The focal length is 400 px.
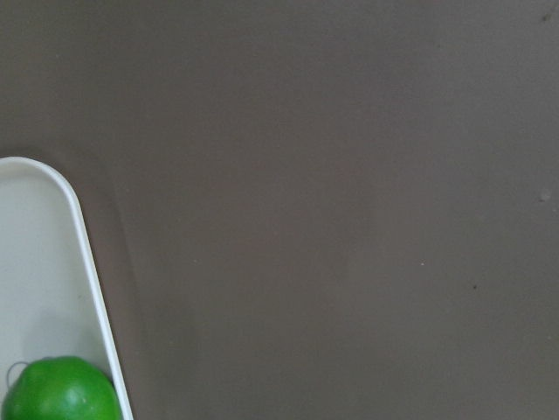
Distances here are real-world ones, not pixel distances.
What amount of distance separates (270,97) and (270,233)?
7.6cm

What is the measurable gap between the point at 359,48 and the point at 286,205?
0.307ft

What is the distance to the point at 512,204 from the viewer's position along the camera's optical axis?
22.1 cm

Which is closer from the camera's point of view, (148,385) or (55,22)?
(55,22)

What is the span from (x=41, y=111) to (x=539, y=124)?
279 mm

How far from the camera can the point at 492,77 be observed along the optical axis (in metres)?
0.21

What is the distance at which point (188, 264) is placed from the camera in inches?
9.47

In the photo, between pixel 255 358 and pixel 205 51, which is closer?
pixel 205 51

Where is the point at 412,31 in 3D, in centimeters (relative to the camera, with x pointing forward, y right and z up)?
(21.4, 7.0, 9.4)

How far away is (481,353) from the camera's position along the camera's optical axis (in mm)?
233

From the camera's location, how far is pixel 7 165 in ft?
0.76

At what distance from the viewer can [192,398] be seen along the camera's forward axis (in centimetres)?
25.1

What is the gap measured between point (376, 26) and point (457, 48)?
44 mm

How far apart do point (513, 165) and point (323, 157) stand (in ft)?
0.34

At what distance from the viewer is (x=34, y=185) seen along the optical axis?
0.24m

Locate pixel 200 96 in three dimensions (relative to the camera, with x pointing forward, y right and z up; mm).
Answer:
(227, -45, 63)

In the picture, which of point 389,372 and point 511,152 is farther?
point 389,372

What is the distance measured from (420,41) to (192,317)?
0.20m

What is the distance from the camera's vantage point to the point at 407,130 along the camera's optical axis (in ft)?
0.72

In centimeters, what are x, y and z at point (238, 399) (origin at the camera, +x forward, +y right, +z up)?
(24.9, -2.6, -11.7)

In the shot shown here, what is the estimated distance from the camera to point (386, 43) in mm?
216
